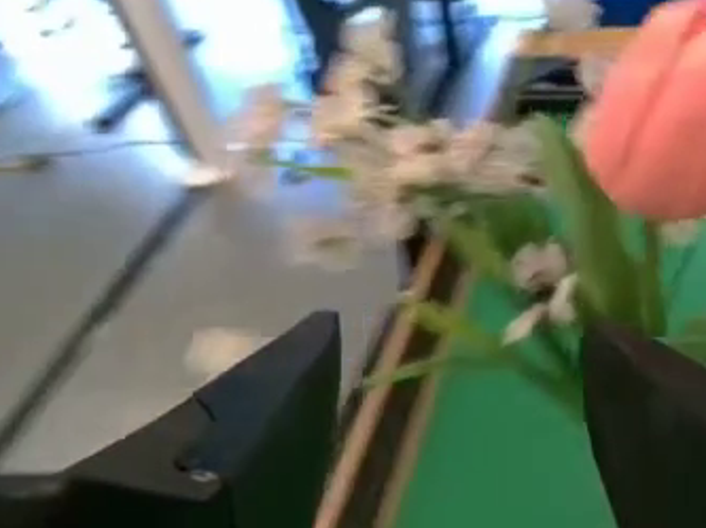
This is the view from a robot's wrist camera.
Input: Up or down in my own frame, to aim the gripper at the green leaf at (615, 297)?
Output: down
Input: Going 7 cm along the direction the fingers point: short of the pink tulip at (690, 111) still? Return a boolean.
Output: false
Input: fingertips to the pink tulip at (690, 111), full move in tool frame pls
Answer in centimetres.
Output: 5.1 cm to the right / 2.7 cm up / 4.9 cm forward
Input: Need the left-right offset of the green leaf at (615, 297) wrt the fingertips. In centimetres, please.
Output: 4.7 cm to the right
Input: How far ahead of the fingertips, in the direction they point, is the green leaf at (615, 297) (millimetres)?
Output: 70 mm
